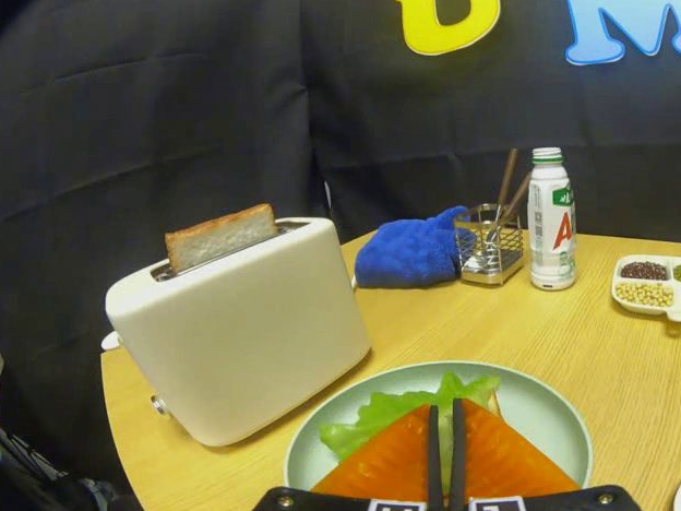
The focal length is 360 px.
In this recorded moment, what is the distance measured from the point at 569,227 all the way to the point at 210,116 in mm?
1006

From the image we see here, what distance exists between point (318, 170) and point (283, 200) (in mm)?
165

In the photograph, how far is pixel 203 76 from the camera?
2.966 ft

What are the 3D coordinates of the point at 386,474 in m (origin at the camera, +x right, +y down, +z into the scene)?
(0.008, 0.073, 0.086)

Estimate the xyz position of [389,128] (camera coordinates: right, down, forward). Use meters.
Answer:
(0.106, -0.372, 0.856)

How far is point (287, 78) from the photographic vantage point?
104.1 centimetres

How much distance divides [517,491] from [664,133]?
24.68 inches

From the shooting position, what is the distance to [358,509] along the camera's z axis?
6.4 centimetres

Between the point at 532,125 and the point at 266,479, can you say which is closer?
the point at 266,479

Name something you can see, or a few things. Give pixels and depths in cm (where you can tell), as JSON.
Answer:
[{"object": "white bottle", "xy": [551, 220], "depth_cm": 37.2}, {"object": "wooden table", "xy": [613, 371], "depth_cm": 22.7}, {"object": "cream toaster", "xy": [243, 340], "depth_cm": 27.6}, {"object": "blue cloth", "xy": [408, 251], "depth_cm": 53.9}, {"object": "pale green plate", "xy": [553, 414], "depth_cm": 19.4}, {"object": "leafy greens", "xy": [384, 410]}]

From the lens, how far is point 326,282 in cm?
32.3

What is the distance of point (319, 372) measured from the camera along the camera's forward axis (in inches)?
12.79

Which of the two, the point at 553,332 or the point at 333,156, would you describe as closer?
the point at 553,332

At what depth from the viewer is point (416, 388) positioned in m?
0.282

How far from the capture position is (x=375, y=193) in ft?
3.248

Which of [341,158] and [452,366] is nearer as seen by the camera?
[452,366]

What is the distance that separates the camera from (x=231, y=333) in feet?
0.883

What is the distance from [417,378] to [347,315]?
97 millimetres
